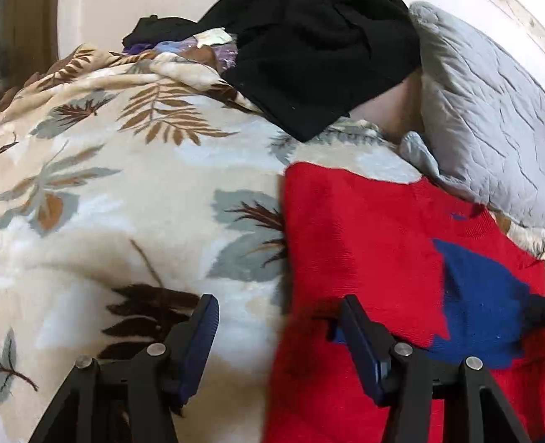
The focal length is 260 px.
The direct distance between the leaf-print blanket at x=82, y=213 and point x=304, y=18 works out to 404 mm.
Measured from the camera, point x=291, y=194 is 209 mm away.
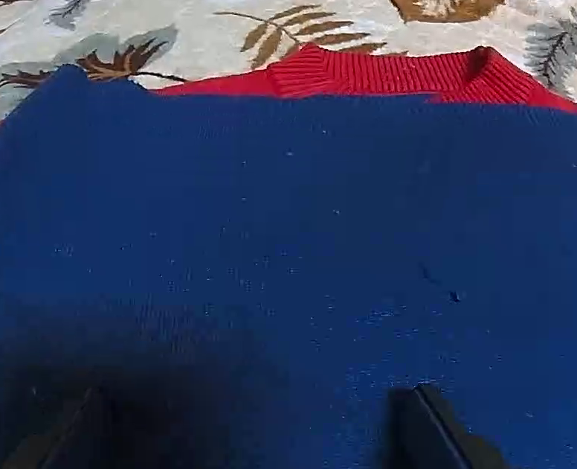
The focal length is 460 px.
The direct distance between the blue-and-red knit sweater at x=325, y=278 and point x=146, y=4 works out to 309 mm.
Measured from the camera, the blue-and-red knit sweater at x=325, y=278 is 132 mm away.
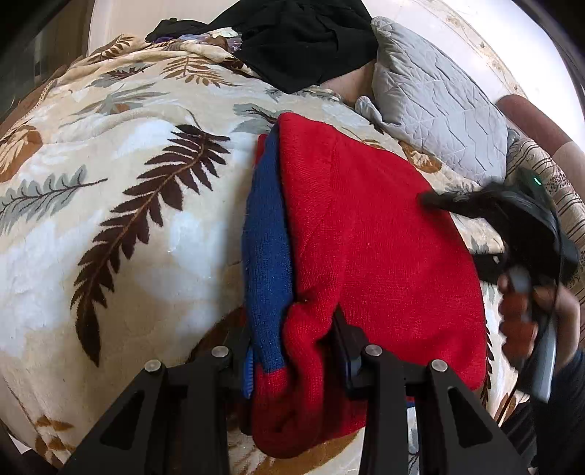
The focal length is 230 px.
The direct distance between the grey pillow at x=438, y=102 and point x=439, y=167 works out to 163 mm.
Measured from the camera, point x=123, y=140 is 136 mm away.
